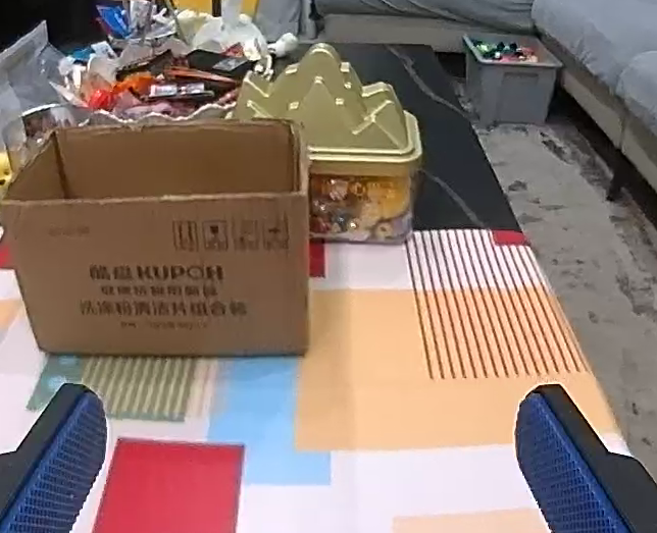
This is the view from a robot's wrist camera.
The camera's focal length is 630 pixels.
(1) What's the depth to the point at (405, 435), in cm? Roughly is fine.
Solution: 45
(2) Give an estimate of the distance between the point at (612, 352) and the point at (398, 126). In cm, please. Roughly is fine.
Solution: 72
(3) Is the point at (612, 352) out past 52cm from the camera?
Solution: Yes
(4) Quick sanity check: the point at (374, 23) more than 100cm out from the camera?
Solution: Yes
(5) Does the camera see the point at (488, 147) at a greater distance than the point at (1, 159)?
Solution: Yes
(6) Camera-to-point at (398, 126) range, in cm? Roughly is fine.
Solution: 61
